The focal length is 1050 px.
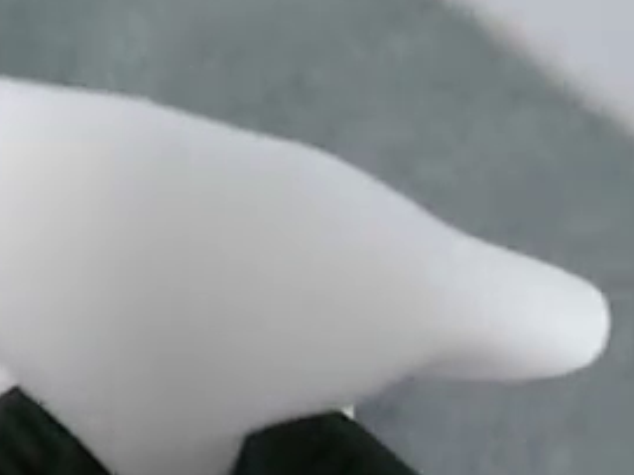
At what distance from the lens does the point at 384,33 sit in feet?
1.16

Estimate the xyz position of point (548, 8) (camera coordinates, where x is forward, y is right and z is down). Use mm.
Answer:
(373, 81, -81)

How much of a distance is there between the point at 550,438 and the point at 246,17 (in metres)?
0.17

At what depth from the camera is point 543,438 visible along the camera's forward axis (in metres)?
0.35

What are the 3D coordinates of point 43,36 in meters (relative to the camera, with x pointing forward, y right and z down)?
(0.282, -0.075, -0.055)

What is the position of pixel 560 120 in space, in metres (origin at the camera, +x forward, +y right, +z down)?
(0.390, 0.089, -0.043)

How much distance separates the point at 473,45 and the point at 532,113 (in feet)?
0.11

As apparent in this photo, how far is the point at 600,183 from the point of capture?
0.39m

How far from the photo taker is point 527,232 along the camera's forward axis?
0.37m

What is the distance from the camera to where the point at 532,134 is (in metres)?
0.38

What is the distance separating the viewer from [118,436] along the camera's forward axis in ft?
0.39

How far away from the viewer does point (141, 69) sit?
29.7 centimetres

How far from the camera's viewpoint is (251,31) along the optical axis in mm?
322

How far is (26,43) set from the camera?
278 millimetres
